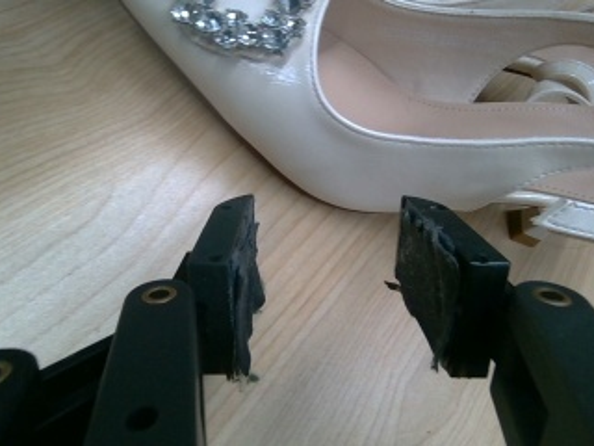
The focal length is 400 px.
Input: Tell me the distance from the viewpoint to point (509, 385). Answer in a sentence.
Output: From where the picture was taken, point (509, 385) is about 7.1 cm away.
Input: Tell me the distance from the viewpoint to point (314, 118). Answer in a sentence.
Output: From where the picture was taken, point (314, 118) is about 12.8 cm away.
Input: Tell me the distance from the viewpoint to point (418, 406). Answer in a sentence.
Output: From where the picture was taken, point (418, 406) is about 14.7 cm away.
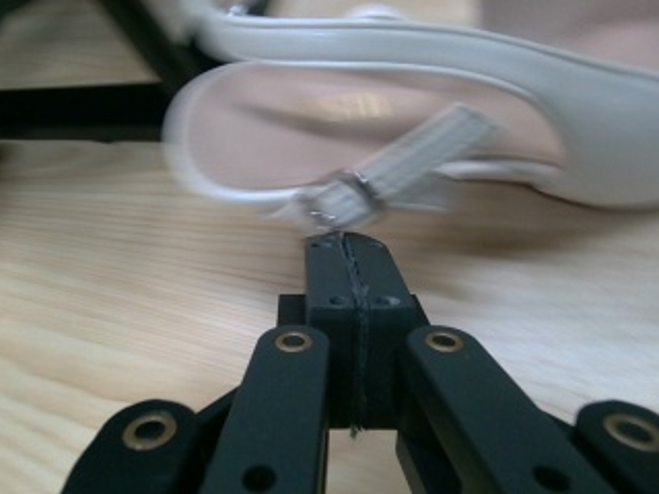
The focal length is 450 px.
Input: Tell me the distance from the viewpoint to point (145, 219). Answer in a sentence.
Output: From where the picture was taken, point (145, 219) is about 20.4 cm away.
Input: Tell me the distance from the viewpoint to point (402, 213). Answer in a sentence.
Output: From where the picture was taken, point (402, 213) is about 17.0 cm away.
Input: Tell me the distance from the viewpoint to point (431, 291). Answer in a sentence.
Output: From where the picture was taken, point (431, 291) is about 15.5 cm away.
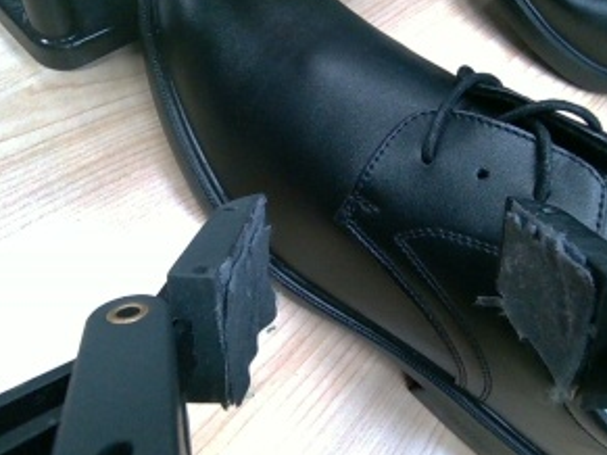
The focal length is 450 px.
Input: Tell me the distance from the viewpoint to point (510, 21). Answer in a sentence.
Output: From where the picture was taken, point (510, 21) is about 28.0 cm away.
Input: Tell me the distance from the viewpoint to point (38, 24). Answer in a sentence.
Output: From where the picture was taken, point (38, 24) is about 17.8 cm away.
Input: Tell me the distance from the viewpoint to point (341, 343). Answer in a sentence.
Output: From where the picture was taken, point (341, 343) is about 19.0 cm away.
